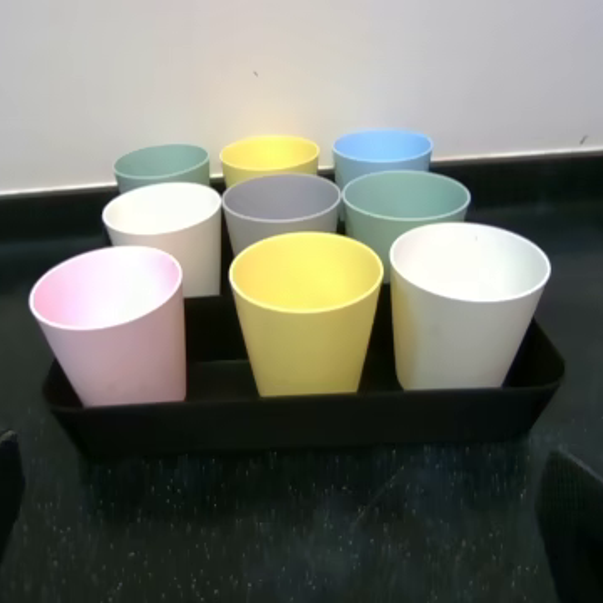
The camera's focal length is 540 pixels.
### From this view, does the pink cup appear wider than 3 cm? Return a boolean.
True

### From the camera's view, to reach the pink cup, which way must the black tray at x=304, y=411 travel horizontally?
left

